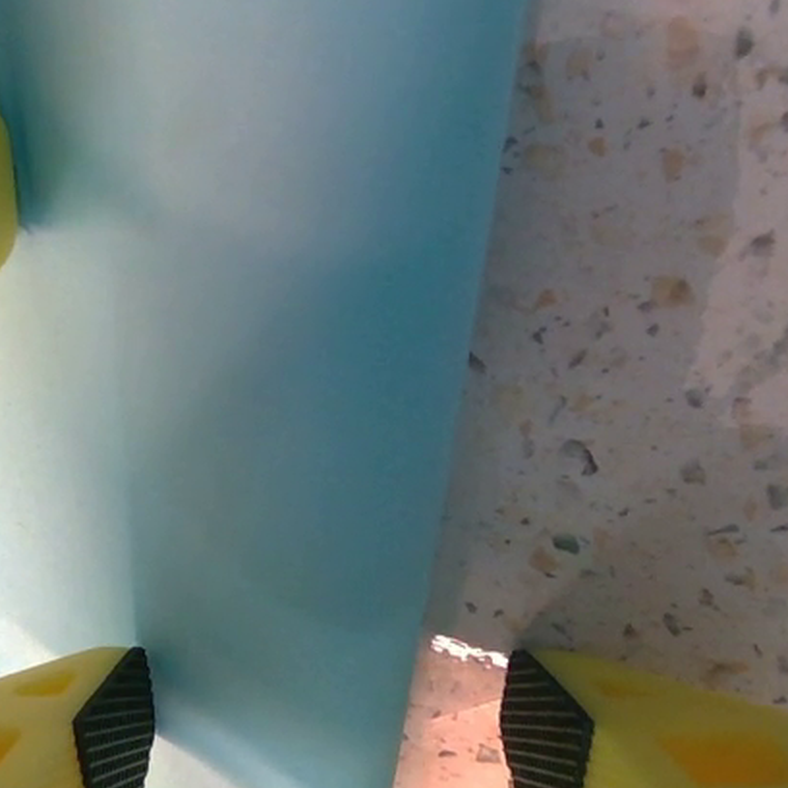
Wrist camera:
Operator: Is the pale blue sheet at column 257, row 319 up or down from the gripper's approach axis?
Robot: Up.
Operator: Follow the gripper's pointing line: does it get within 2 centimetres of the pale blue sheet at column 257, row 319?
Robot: No.
